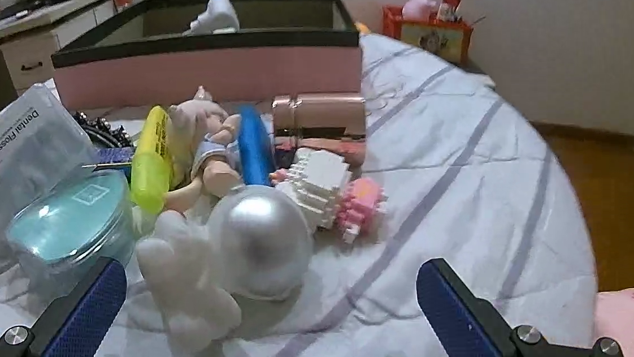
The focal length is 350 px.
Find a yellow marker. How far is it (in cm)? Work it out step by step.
Pixel: (151, 164)
Opposite edges: (132, 158), (171, 161)
Size in pixels = sqrt((171 - 132)^2 + (161 - 158)^2) = 39 px
True size: about 2.2 cm
Distance from the camera = focal length * true size / size in pixels = 350 * 2.2 / 39 = 19.7 cm
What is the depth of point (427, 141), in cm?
22.1
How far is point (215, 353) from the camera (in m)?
0.118
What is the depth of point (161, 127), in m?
0.222
